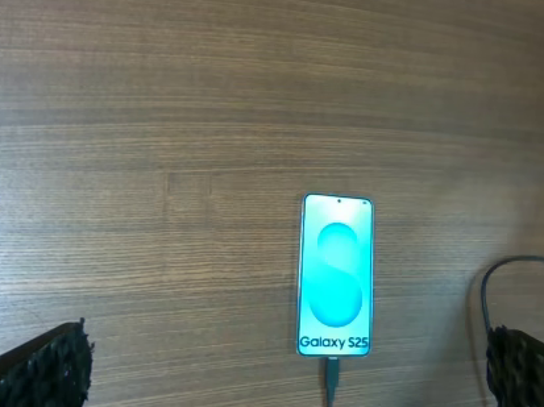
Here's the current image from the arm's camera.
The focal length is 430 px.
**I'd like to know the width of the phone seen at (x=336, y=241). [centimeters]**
7.0cm

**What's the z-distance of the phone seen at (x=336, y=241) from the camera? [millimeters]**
399mm

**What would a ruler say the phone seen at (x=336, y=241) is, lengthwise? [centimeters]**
14.4cm

